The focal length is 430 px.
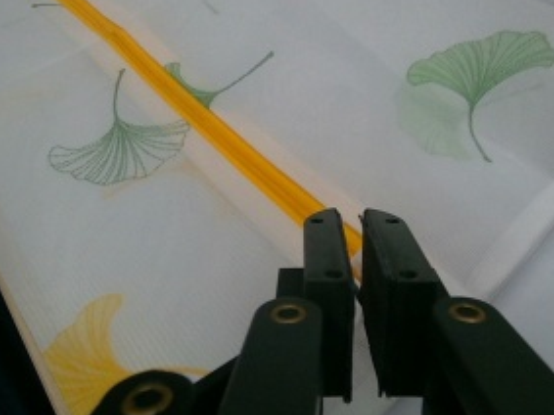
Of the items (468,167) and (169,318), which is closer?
(169,318)

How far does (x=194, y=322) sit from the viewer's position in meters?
0.133

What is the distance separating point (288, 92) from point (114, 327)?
4.68 inches

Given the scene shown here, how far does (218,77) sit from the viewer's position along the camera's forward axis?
0.666 feet

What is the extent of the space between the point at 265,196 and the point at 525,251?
9.7 centimetres

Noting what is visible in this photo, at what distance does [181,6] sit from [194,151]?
0.094 metres

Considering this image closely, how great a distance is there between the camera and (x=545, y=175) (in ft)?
0.506

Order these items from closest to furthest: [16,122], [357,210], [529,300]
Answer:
[529,300] → [357,210] → [16,122]

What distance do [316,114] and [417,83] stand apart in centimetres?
4.7

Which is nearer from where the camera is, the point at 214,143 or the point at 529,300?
the point at 529,300

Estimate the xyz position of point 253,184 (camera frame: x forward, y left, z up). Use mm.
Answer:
(169, 9, 9)

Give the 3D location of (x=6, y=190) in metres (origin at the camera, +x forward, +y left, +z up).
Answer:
(0.182, 0.109, 0.007)

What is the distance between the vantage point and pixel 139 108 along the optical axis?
199mm

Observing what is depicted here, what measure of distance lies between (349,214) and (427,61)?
8.4cm

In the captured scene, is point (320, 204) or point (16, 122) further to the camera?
point (16, 122)

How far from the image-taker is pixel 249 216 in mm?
163

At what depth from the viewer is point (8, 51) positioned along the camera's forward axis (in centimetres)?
22.9

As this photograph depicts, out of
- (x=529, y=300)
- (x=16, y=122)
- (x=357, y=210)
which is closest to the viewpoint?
(x=529, y=300)

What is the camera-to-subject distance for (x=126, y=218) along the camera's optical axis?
0.554 feet

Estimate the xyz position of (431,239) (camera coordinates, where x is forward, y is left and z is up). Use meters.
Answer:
(0.148, -0.056, -0.012)

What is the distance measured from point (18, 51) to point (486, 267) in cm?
24.2

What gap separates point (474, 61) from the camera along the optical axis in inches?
7.05

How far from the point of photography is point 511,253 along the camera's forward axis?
5.58 inches
